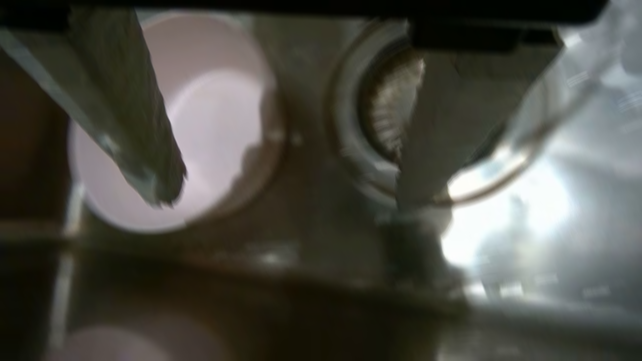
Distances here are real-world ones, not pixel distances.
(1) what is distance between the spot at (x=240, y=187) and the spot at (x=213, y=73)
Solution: 3.3 inches
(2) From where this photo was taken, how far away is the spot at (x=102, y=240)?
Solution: 9.2 inches
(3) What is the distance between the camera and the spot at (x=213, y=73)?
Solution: 8.9 inches
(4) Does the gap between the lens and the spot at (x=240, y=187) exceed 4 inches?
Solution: yes
